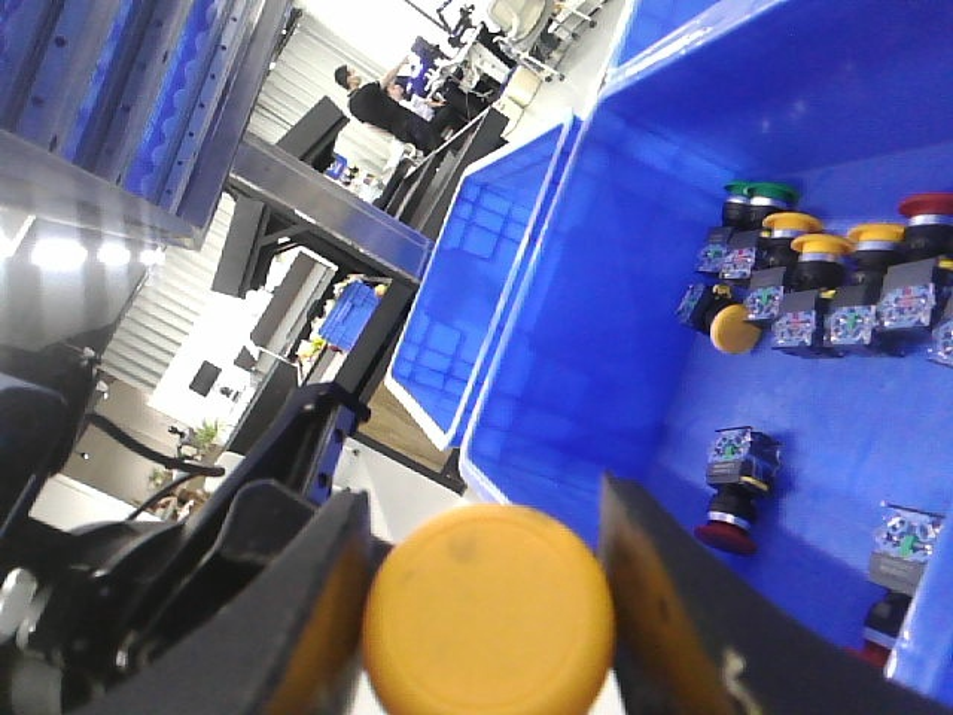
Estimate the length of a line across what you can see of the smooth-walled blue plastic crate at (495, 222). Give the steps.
Real size ~ 32.4 cm
Edge pixels: (418, 421), (524, 144)
Size in the image = sqrt((524 - 418)**2 + (421 - 144)**2) = 297 px
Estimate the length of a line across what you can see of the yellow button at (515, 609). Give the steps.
Real size ~ 3.2 cm
Edge pixels: (367, 609), (612, 609)
Size in the image = 612 - 367 = 245 px
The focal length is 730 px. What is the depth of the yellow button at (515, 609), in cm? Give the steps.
Depth = focal length * real size / size in the image = 730 * 3.2 / 245 = 9.5 cm
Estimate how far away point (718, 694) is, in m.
0.067
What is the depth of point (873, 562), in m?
0.353
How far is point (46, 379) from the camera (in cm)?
19.7
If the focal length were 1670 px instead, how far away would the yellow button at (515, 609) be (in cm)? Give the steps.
Depth = focal length * real size / size in the image = 1670 * 3.2 / 245 = 21.8 cm
